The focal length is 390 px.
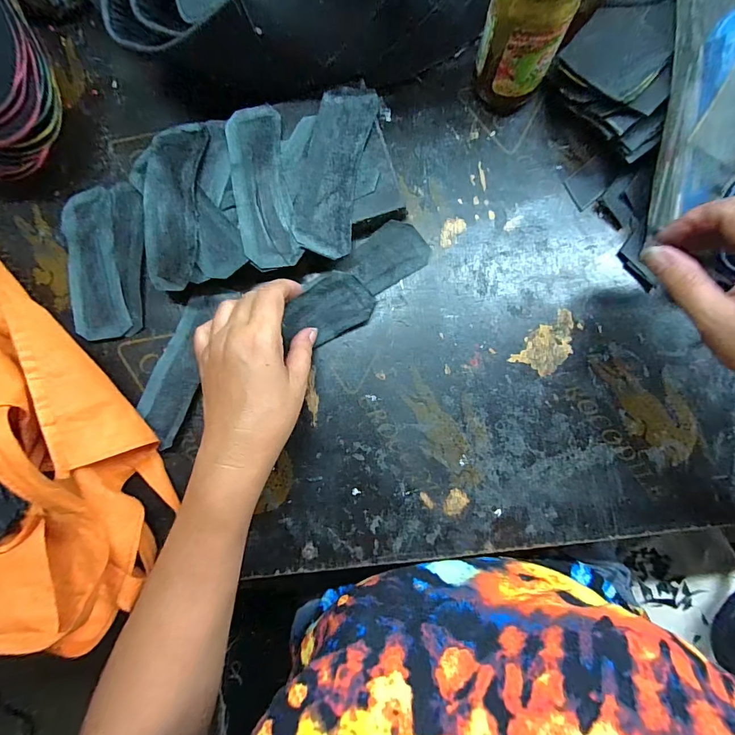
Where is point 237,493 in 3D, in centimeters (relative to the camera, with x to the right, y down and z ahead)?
(-8.8, 8.5, 26.5)

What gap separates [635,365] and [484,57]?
0.940 feet

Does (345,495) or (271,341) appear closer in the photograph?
(271,341)

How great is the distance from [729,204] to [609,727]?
0.940 ft

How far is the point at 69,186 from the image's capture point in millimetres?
379

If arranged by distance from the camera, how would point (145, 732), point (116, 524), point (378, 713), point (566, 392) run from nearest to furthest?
point (378, 713)
point (145, 732)
point (116, 524)
point (566, 392)

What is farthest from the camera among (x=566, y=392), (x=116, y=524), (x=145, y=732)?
(x=566, y=392)

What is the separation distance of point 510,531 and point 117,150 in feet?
1.642

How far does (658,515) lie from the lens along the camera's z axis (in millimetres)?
317

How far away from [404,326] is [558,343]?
133 mm

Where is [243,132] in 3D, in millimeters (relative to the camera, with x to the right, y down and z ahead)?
(-108, -207, 345)

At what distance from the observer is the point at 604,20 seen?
326 millimetres

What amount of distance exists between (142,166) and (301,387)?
0.245 meters

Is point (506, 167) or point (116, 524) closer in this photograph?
point (116, 524)

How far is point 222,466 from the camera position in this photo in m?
0.265

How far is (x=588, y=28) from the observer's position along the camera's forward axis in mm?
331

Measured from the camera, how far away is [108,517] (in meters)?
0.294

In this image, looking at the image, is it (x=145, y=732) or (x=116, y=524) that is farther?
(x=116, y=524)

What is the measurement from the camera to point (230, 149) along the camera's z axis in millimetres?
344

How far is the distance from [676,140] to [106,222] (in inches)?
19.42

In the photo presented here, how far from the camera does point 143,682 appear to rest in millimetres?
244

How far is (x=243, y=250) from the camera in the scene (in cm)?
33.2

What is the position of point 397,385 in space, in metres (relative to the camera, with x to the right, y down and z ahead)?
(0.026, 0.016, 0.341)
